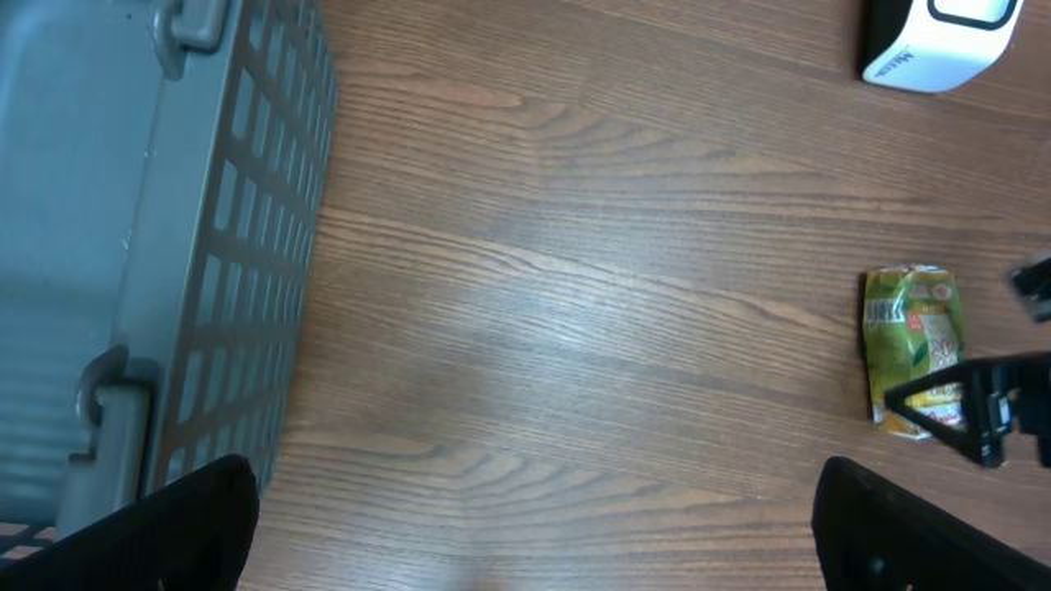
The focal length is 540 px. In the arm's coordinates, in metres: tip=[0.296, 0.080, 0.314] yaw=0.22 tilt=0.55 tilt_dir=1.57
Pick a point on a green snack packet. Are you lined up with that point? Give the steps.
Green snack packet: pixel (913, 312)
Going straight down, the gripper lands at: (473, 373)
Error right in the image ≈ 0.346 m
Error up in the image ≈ 0.049 m
Image right, in the arm's axes = (cos(yaw), sin(yaw)) = (cos(0.22), sin(0.22)) = (0.976, 0.218)
Image up, in the arm's axes = (-sin(yaw), cos(yaw)) = (-0.218, 0.976)
Move = error right × image right + error up × image up = 0.346 × (0.976, 0.218) + 0.049 × (-0.218, 0.976) = (0.327, 0.123) m
Target = tip + move = (0.296, 0.080) + (0.327, 0.123) = (0.623, 0.203) m
Length of the move = √(0.327² + 0.123²) = 0.349 m
Lined up (within 0.02 m)? 0.349 ≥ 0.02, so no
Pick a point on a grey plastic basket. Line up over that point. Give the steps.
Grey plastic basket: pixel (169, 96)
Going straight down, the gripper lands at: (473, 373)
Error right in the image ≈ -0.107 m
Error up in the image ≈ 0.105 m
Image right, in the arm's axes = (cos(yaw), sin(yaw)) = (cos(0.22), sin(0.22)) = (0.976, 0.218)
Image up, in the arm's axes = (-sin(yaw), cos(yaw)) = (-0.218, 0.976)
Move = error right × image right + error up × image up = -0.107 × (0.976, 0.218) + 0.105 × (-0.218, 0.976) = (-0.127, 0.079) m
Target = tip + move = (0.296, 0.080) + (-0.127, 0.079) = (0.169, 0.159) m
Length of the move = √((-0.127)² + 0.079²) = 0.150 m
Already lined up (within 0.02 m)? 0.150 ≥ 0.02, so no
